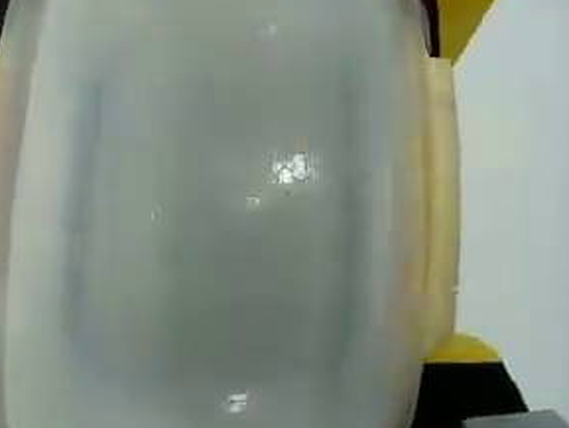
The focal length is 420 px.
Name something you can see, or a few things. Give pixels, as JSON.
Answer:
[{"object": "clear rectangular plastic food container", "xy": [211, 215]}]

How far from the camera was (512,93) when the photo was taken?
0.536 ft

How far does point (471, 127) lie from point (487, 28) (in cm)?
5.0

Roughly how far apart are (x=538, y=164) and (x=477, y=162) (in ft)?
0.113

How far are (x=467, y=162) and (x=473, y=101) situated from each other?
0.088ft

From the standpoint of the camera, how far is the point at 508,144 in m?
0.162

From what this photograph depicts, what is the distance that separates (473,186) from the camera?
159 millimetres

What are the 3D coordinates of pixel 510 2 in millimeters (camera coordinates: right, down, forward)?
(119, -95, 167)

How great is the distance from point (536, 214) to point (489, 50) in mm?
75

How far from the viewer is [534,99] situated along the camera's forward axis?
16.4 cm

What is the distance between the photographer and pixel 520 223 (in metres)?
0.160

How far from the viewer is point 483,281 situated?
157mm

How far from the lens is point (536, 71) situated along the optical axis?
6.48 inches

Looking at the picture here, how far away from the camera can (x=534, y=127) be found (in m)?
0.163

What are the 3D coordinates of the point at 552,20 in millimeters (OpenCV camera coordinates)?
(145, -88, 167)
